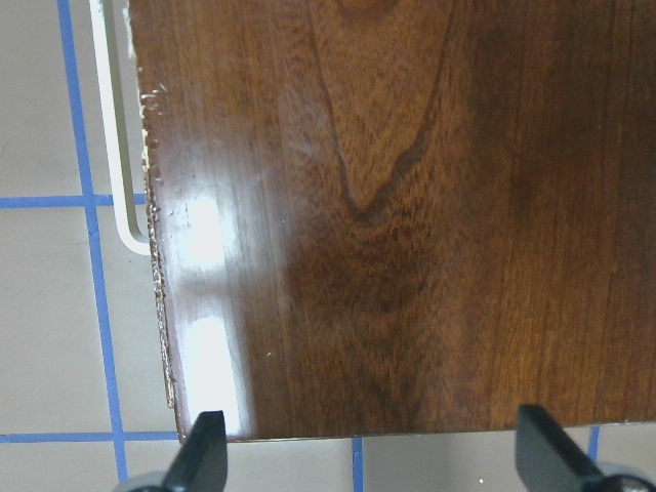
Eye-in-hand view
Which has more distance from the camera: the spot at (411, 33) or the spot at (526, 362)?
=> The spot at (526, 362).
Looking at this photo, is the spot at (101, 450) or the spot at (314, 95) farther from where the picture was taken?
=> The spot at (101, 450).
Could you estimate how far the spot at (164, 311) is from the camera?
=> About 8.6 inches.
From the camera, how far is the spot at (28, 256)?
=> About 16.3 inches.
